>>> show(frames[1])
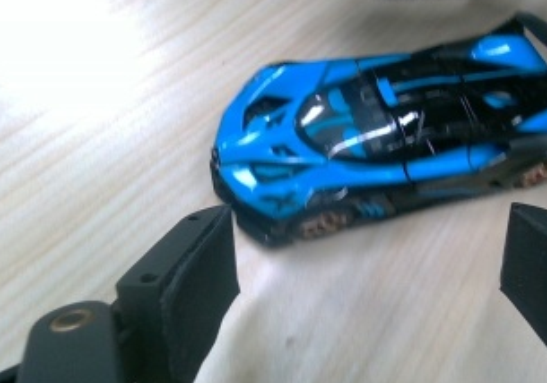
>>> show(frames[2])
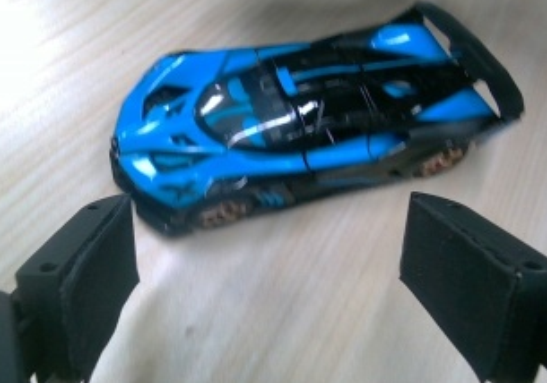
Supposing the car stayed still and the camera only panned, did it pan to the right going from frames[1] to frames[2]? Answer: yes
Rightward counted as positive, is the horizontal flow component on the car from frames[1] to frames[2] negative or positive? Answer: negative
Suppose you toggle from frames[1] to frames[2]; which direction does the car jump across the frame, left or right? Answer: left
